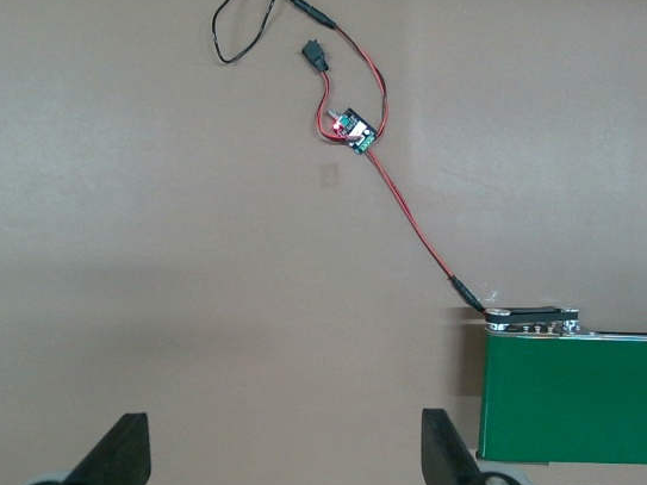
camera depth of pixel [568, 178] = 58.2 cm
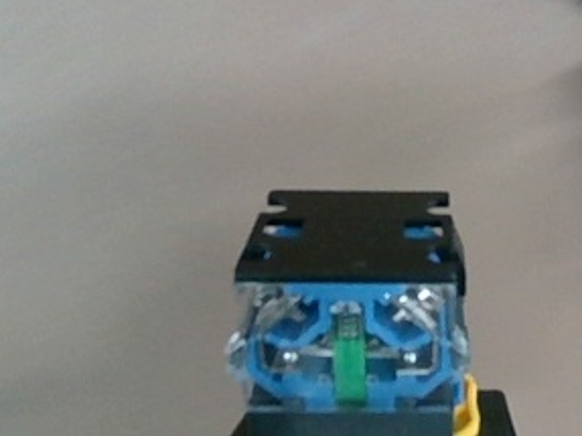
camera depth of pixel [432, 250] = 12.5 cm
